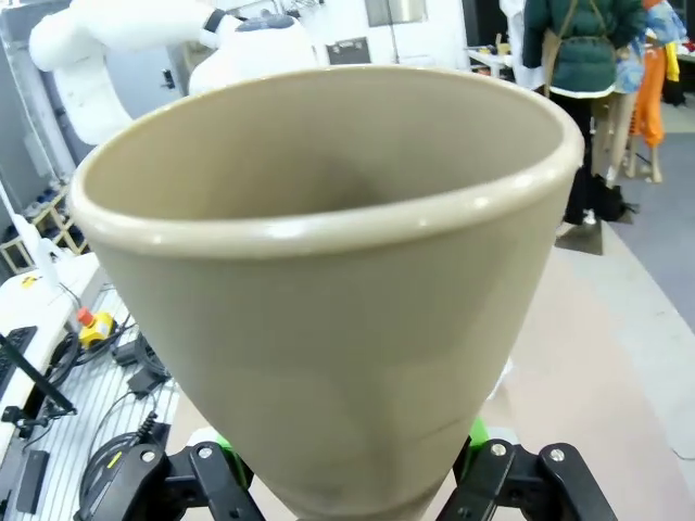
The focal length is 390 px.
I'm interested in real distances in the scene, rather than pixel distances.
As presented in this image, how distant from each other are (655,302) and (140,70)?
163.33 inches

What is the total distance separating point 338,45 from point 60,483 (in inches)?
150.44

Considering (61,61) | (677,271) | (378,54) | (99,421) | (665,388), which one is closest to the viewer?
(61,61)

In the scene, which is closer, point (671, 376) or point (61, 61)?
point (61, 61)

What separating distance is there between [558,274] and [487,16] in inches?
142.92

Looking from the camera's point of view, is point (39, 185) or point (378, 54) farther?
point (378, 54)

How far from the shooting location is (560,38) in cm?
126.3

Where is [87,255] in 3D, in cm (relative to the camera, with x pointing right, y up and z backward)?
(-83.9, 6.3, -106.8)

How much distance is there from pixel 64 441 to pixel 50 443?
0.153 ft

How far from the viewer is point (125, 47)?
1.493 feet

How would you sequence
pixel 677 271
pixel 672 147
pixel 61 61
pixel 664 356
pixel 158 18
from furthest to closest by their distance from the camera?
pixel 672 147, pixel 677 271, pixel 664 356, pixel 61 61, pixel 158 18

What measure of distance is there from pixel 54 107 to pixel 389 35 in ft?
12.649

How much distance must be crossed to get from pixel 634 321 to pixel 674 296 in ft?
1.028

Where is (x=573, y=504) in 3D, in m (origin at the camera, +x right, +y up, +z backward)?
(0.051, -0.052, -0.068)

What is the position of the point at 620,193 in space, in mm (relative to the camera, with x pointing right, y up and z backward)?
(1568, 474, -1884)

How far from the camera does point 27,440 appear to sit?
611 mm

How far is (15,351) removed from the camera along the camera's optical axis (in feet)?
1.558

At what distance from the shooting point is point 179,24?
0.453 metres

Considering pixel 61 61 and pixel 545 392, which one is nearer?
pixel 545 392

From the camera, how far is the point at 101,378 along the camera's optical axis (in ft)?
2.435

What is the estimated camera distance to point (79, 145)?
3.743 metres

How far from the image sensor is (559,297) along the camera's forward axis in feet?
1.650

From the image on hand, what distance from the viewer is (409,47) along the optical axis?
11.011 ft
